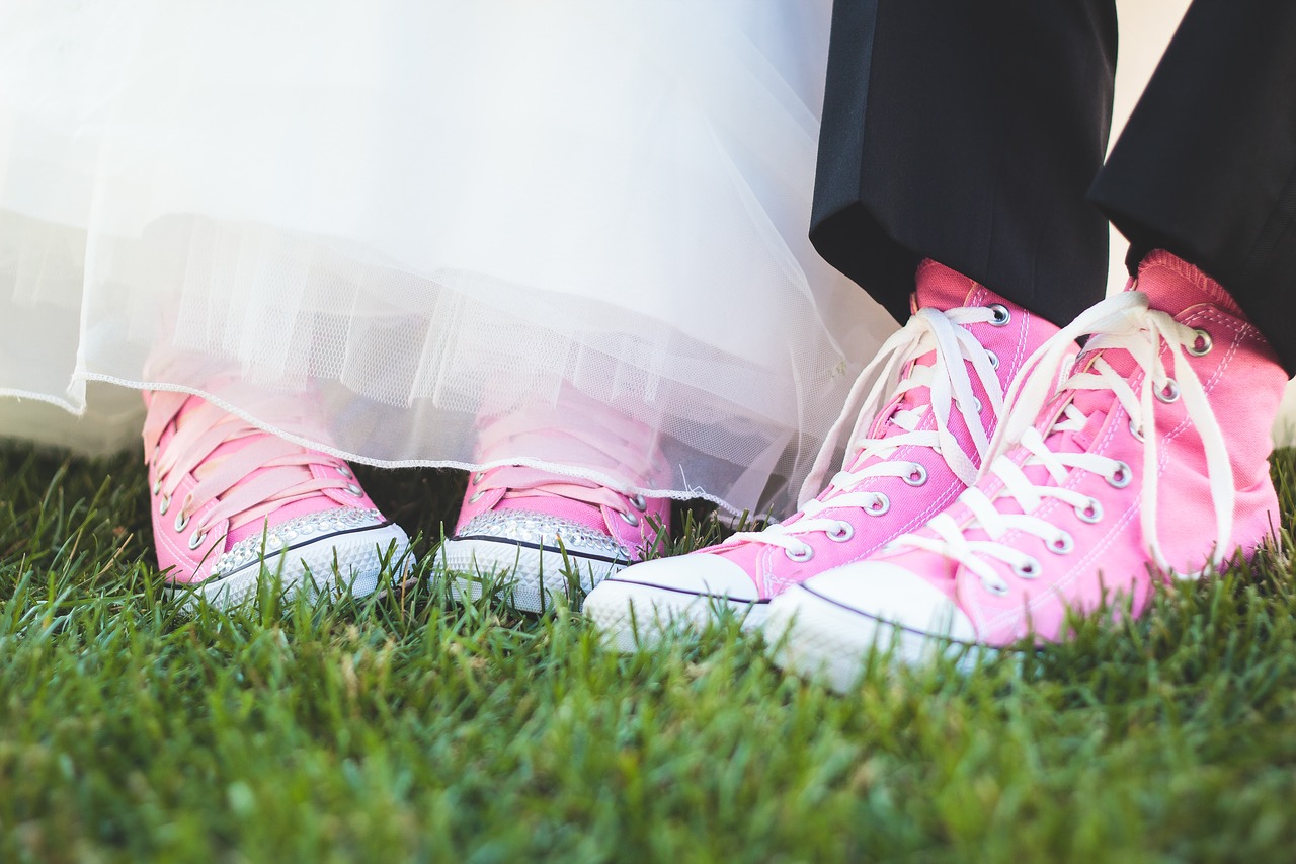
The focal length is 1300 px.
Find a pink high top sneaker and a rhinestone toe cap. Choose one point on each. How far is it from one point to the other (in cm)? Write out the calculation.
Pink high top sneaker: at (1073, 489), depth ≈ 62.1 cm
Rhinestone toe cap: at (295, 535), depth ≈ 71.2 cm
Offset in the image plane ≈ 39.9 cm
Depth offset = 71.2 − 62.1 = 9.1 cm
Distance = √(offset in the image plane² + depth offset²) = √(39.9² + 9.1²) = 40.9 cm
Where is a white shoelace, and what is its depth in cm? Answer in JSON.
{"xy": [1022, 430], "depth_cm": 67.5}
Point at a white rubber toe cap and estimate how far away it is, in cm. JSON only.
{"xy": [893, 599], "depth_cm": 57.7}
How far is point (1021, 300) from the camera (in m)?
0.723
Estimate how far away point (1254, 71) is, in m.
0.568
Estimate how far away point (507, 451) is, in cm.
75.8
